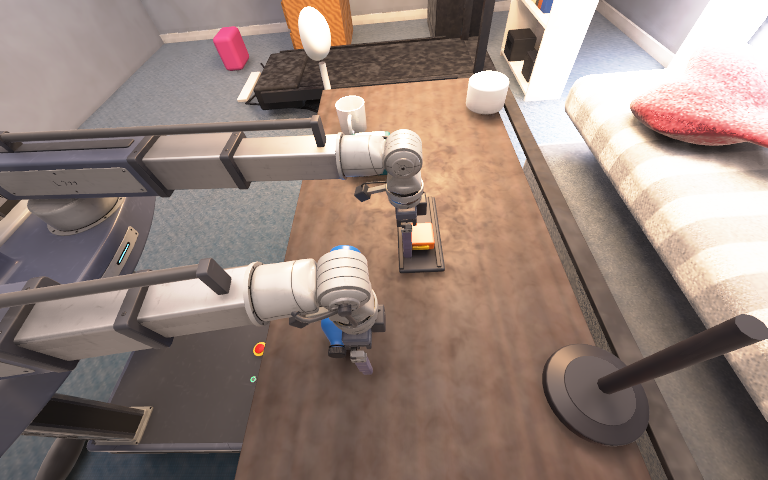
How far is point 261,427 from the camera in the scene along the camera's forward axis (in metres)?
0.511

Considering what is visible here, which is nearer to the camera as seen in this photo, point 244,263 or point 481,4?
point 244,263

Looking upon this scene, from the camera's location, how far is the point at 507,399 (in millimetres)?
506

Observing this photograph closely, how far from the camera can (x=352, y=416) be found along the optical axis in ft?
1.672

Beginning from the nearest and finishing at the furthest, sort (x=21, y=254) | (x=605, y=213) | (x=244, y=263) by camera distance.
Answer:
(x=21, y=254) → (x=605, y=213) → (x=244, y=263)

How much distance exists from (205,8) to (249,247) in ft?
11.003

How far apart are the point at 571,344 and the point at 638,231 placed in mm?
1017

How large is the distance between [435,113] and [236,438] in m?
1.197

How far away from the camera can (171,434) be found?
0.924 metres

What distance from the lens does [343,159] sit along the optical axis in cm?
47.6

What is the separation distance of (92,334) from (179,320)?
3.30 inches

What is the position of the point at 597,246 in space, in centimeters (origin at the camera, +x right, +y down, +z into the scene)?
(85.1, 2.6, 120.6)

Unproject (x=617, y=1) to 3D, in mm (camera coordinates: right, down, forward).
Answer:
(2249, -2297, 2913)

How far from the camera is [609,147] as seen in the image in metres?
1.083

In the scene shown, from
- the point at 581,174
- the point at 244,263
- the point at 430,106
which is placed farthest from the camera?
the point at 244,263

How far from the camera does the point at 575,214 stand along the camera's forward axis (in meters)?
1.312

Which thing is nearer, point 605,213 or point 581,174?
point 605,213

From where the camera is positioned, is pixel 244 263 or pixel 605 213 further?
pixel 244 263

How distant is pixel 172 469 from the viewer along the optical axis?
42.85 inches

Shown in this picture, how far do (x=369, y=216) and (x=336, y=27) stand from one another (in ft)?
8.837

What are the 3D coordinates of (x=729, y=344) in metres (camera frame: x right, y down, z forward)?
(0.313, 0.095, 0.274)

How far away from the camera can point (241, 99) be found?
2604 mm

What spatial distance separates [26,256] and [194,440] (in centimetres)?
66.9
